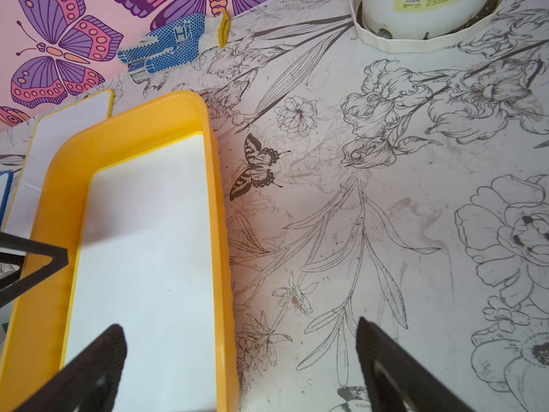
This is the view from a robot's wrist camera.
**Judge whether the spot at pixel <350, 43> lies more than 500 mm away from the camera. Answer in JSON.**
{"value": false}

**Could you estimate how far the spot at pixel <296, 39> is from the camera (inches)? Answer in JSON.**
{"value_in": 14.6}

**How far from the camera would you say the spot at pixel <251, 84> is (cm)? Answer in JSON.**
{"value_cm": 36.2}

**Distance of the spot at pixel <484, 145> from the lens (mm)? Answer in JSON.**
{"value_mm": 264}

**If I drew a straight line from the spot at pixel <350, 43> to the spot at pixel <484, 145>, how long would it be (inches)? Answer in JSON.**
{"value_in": 7.8}

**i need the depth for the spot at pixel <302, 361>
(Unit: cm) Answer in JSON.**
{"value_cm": 23.3}

